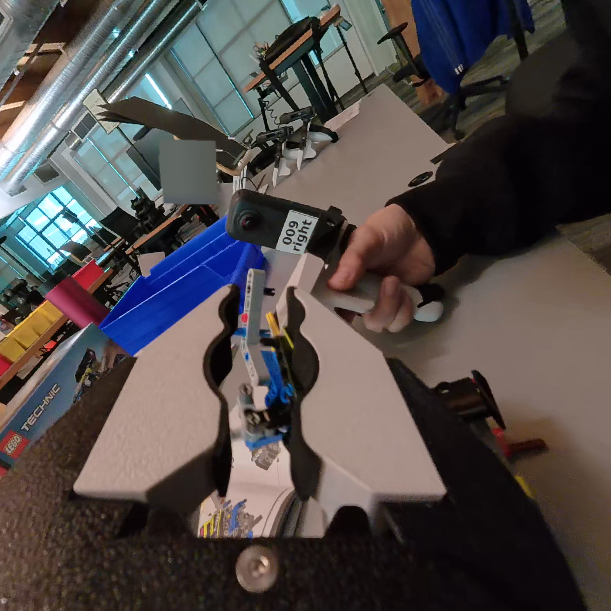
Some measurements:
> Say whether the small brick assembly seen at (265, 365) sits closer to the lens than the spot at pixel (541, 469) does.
yes
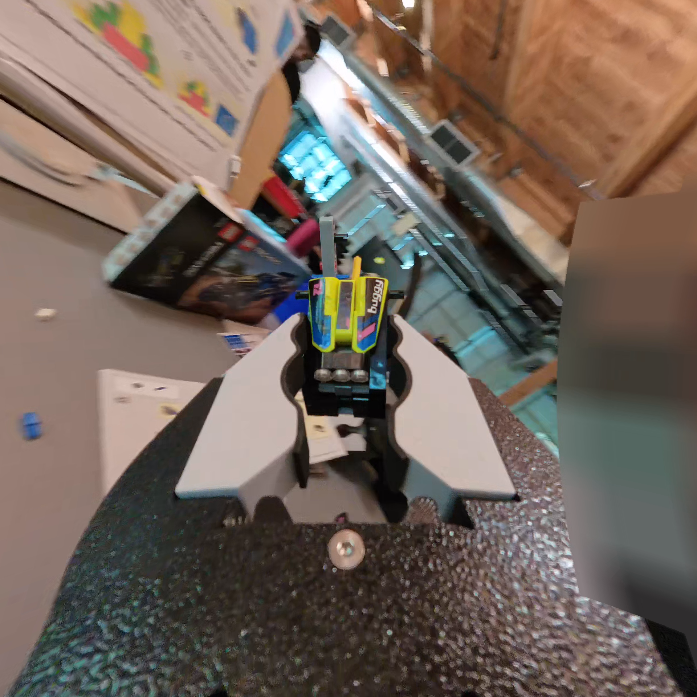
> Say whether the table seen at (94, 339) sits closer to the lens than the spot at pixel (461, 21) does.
yes
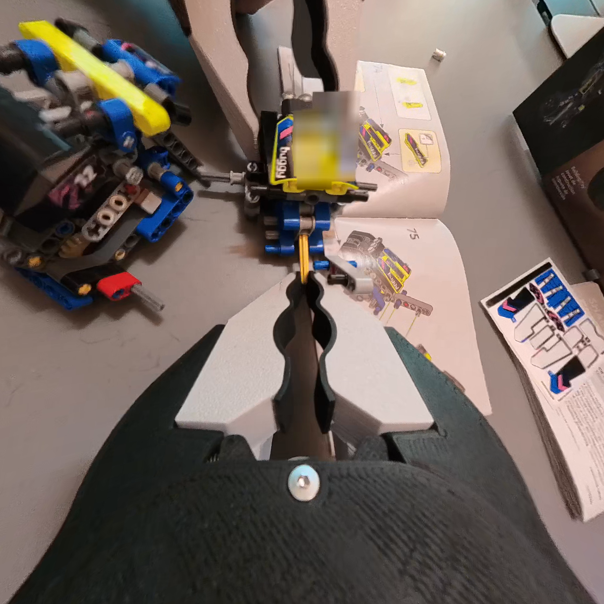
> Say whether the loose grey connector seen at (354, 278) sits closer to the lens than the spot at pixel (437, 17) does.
yes
